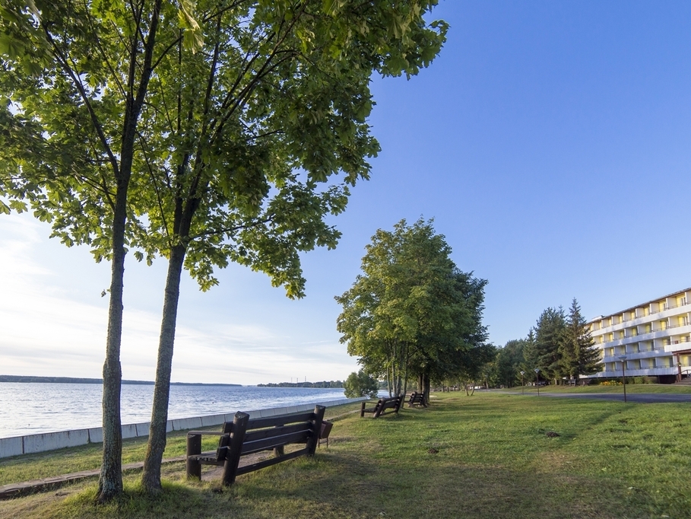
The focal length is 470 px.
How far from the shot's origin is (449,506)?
218 inches

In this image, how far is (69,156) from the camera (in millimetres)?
5730

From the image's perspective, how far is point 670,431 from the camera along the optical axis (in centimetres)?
1046

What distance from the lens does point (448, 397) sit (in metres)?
44.7

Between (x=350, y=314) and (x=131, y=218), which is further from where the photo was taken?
(x=350, y=314)

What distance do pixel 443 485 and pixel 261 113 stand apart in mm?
5677

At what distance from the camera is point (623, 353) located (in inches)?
2799

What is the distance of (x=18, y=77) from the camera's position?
5.99 metres

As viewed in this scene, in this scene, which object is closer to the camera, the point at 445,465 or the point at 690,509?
the point at 690,509

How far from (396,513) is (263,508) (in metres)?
1.51

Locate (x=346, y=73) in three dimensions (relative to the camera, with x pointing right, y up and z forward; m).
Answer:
(0.01, 2.11, 5.28)

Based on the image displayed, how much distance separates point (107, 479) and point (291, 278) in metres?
4.08

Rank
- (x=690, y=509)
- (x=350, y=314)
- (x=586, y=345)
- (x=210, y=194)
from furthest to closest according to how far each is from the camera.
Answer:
(x=586, y=345) > (x=350, y=314) > (x=210, y=194) > (x=690, y=509)

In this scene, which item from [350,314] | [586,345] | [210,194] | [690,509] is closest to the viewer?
[690,509]

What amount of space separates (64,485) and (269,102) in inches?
258

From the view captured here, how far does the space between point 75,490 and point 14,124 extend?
486 centimetres

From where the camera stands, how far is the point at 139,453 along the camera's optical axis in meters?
11.3

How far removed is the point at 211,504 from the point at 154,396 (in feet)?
5.30

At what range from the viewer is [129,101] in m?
6.13

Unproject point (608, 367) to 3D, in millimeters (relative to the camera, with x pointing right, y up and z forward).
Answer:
(42165, -17395, 76055)

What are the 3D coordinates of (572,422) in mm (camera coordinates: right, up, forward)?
(6505, -4675, 13548)

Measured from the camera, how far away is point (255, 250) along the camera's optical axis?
27.1 feet

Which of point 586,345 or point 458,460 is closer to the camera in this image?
point 458,460
